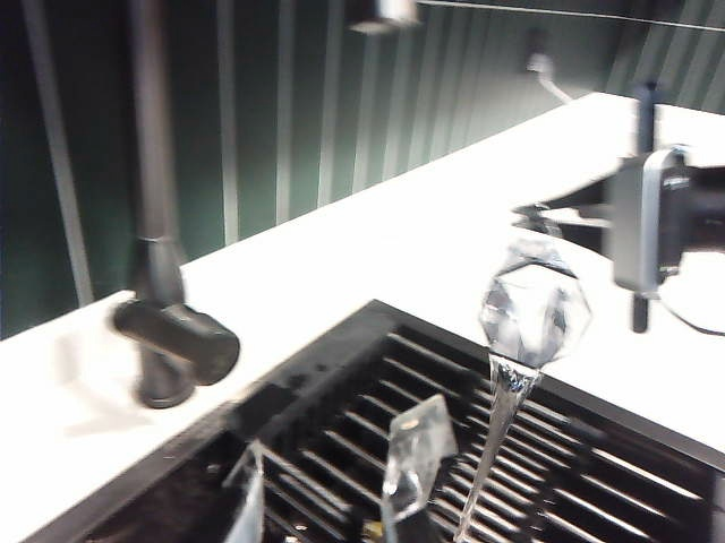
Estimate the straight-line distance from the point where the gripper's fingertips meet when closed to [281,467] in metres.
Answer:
0.308

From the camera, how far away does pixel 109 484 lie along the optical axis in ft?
1.117

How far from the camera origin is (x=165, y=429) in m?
0.389

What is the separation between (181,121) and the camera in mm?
433

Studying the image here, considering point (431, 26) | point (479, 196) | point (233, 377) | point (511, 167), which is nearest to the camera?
point (233, 377)

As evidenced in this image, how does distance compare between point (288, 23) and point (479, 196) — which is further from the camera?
point (479, 196)

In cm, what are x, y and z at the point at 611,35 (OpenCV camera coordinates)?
(75.3, -74.9, 163.0)

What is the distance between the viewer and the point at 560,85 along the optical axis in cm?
135.8

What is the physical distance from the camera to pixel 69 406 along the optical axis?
39.7cm

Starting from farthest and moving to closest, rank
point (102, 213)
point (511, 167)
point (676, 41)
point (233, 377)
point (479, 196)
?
1. point (676, 41)
2. point (511, 167)
3. point (479, 196)
4. point (233, 377)
5. point (102, 213)

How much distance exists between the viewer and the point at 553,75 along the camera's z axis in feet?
4.199

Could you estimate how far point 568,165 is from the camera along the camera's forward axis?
115.0cm

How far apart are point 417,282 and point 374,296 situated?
0.225 feet

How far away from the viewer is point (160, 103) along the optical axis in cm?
31.3

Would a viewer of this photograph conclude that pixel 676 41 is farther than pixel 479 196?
Yes

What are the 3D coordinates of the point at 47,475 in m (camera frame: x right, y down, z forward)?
(-0.217, 0.136, 0.344)

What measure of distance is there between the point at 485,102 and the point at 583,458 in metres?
0.717

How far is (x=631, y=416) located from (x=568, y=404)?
5.3cm

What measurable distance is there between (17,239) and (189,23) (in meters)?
0.207

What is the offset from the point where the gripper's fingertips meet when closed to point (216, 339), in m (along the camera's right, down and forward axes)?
(-0.094, 0.007, 0.248)

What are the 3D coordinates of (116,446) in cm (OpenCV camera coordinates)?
(-18.4, 12.5, 37.2)

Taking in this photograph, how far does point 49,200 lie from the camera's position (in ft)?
1.192

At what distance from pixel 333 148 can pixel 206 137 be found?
19.6 centimetres

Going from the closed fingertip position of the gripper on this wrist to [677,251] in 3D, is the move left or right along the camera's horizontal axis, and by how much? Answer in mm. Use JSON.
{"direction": "right", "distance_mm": 174}

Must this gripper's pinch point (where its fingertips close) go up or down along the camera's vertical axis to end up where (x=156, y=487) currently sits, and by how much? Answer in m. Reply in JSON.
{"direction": "down", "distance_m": 0.107}

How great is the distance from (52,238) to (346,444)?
11.68 inches

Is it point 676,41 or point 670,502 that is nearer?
point 670,502
